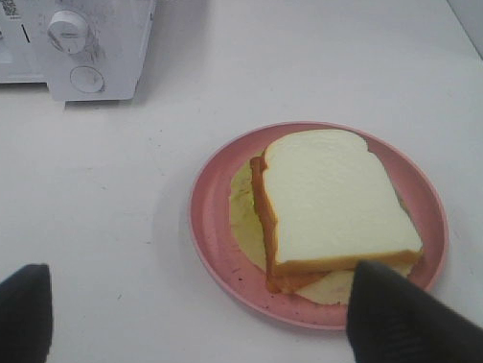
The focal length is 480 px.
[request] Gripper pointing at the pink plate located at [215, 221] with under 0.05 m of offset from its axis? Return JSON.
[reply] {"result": false}
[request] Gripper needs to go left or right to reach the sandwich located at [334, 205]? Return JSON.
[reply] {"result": "right"}
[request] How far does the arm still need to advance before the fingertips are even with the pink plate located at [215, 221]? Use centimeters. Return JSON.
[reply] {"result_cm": 28.3}
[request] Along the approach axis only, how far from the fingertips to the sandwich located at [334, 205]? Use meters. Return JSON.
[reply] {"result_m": 0.236}
